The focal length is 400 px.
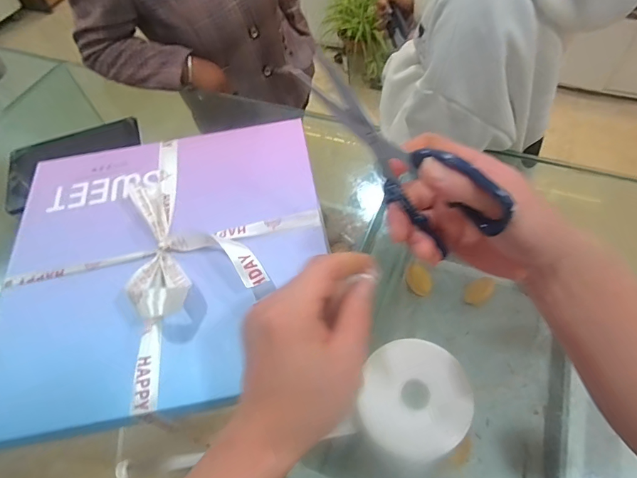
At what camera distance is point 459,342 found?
0.891 m

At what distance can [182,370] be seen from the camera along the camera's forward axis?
1.040 ft

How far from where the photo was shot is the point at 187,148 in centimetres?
46.7

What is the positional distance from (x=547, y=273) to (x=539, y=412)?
0.664m

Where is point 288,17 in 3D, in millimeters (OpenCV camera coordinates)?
(-81, -624, 1181)

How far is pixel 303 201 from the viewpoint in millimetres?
404

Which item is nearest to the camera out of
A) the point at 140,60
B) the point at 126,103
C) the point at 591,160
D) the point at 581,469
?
the point at 581,469

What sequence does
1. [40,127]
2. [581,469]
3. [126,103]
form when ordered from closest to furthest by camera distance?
[581,469] → [40,127] → [126,103]

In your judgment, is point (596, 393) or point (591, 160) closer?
point (596, 393)

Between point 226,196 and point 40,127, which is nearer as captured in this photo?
point 226,196

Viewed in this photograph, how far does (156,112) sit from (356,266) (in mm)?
1103

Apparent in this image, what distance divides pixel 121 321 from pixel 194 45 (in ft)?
2.598

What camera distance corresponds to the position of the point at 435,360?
513mm

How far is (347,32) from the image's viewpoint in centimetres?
216.9

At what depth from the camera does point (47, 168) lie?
18.29 inches

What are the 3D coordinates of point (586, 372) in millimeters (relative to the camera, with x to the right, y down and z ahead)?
(219, 110, 309)

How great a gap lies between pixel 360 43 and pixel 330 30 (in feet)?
0.901

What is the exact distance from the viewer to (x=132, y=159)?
18.22 inches

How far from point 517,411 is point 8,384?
0.840m

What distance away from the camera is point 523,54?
55.2 cm

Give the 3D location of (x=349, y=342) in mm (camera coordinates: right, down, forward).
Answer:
(20, 66, 248)

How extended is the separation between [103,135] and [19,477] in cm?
136.9

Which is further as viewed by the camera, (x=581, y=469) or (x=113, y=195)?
(x=581, y=469)
